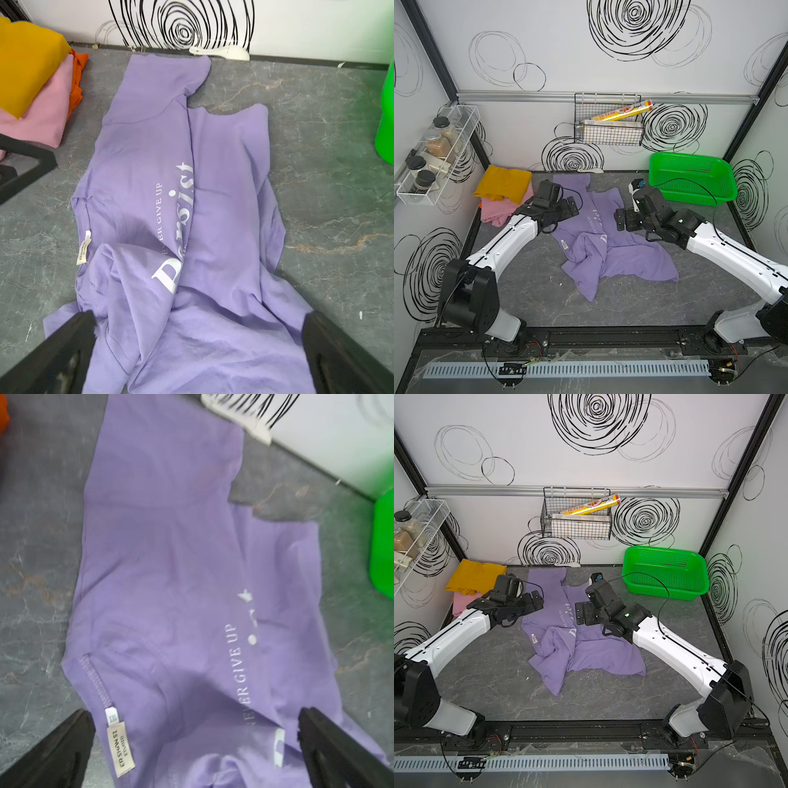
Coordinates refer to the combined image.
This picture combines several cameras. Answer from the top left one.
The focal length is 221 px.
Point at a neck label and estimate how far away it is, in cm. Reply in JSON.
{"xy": [83, 255], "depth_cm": 34.9}
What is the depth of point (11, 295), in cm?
35.8
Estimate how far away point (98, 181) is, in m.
0.404
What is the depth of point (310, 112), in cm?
38.3
